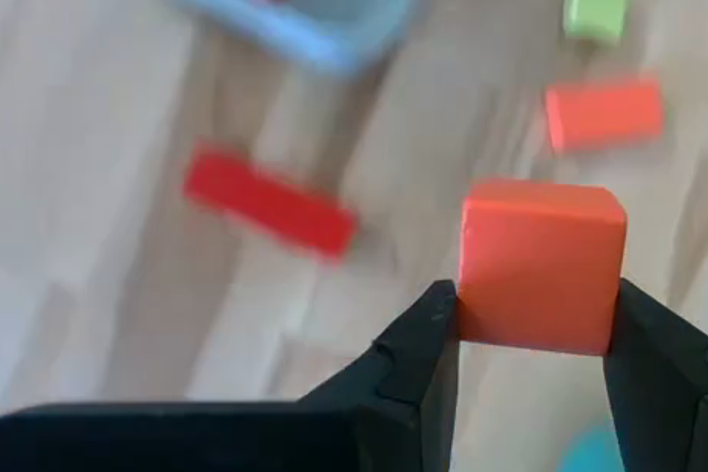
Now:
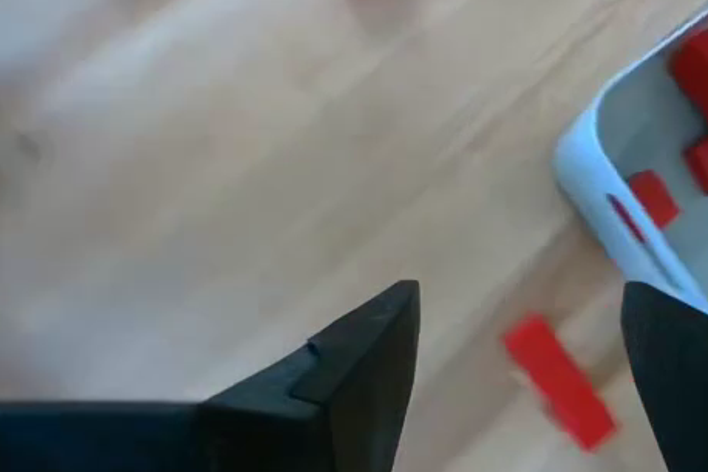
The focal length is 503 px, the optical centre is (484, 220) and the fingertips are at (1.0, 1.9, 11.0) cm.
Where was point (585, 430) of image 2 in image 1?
[327, 240]
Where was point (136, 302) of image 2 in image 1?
out of view
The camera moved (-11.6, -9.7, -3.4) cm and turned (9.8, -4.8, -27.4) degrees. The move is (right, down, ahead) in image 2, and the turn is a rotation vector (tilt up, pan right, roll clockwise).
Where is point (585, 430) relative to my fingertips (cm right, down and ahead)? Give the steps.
Match in image 1: (327, 240)
Lens distortion: small
Corrected for the turn = (327, 240) rotated by (-9.8, 4.8, 27.4) degrees = (358, 258)
Disparity in x = 358 − 585 = -227 px
Pixels from centre = 358 − 484 = -126 px
Depth = (focal length × move right − pixels from centre × move ahead) / disparity = (503 × (-11.6) − (-126) × (-3.4)) / (-227) = (-5834.8 − 428.4) / (-227) = -6263.2 / (-227) = 27.6 cm
Right of the camera ≈ 5.6 cm
Down from the camera ≈ 11.7 cm
Offset = (right, down, depth) − fingertips = (5.6, 11.7, 27.6) − (1.0, 1.9, 11.0) = (4.6, 9.8, 16.6) cm
Between the fingers? no
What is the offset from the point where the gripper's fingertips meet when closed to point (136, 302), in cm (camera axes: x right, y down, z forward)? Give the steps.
Match in image 1: out of view, so can't triangulate
Depth ≈ 25.1 cm
Right of the camera ≈ -17.6 cm
Down from the camera ≈ 4.2 cm
Offset = (right, down, depth) − fingertips = (-17.6, 4.2, 25.1) − (1.0, 1.9, 11.0) = (-18.6, 2.3, 14.1) cm
Between the fingers? no
